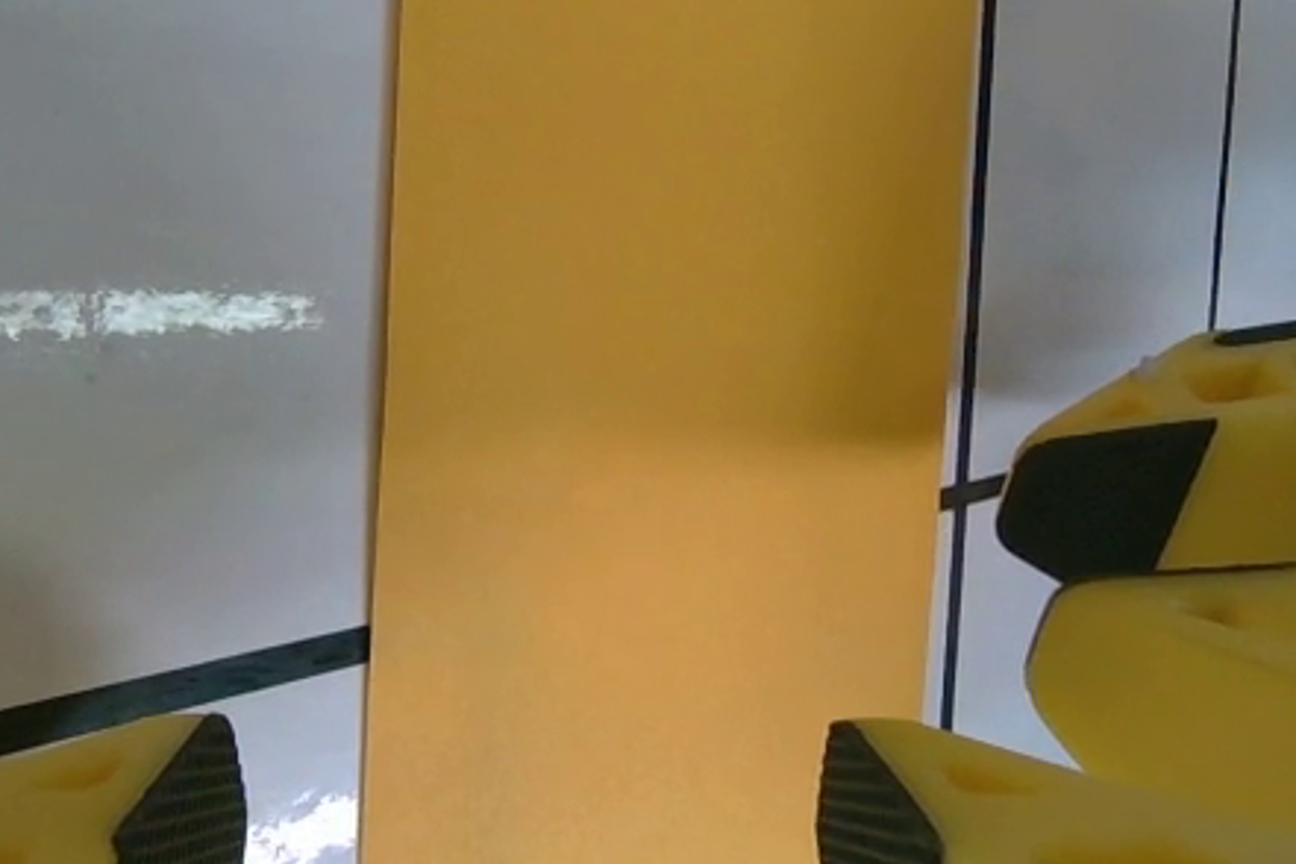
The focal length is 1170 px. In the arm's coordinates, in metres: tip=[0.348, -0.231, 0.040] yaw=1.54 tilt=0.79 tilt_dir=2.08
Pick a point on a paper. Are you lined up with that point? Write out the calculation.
Paper: pixel (668, 312)
Spot straight below the gripper: (333, 668)
Offset right in the image ≈ 0.047 m
Offset up in the image ≈ 0.034 m
Image right, in the arm's axes = (cos(yaw), sin(yaw)) = (cos(1.54), sin(1.54)) = (0.031, 1.000)
Image up, in the arm's axes = (-sin(yaw), cos(yaw)) = (-1.000, 0.031)
Move = offset right × image right + offset up × image up = 0.047 × (0.031, 1.000) + 0.034 × (-1.000, 0.031) = (-0.033, 0.048) m
Goal = tip + move = (0.348, -0.231) + (-0.033, 0.048) = (0.315, -0.183) m
Length of the move = √((-0.033)² + 0.048²) = 0.058 m
Lined up (within 0.02 m)? 0.058 ≥ 0.02, so no
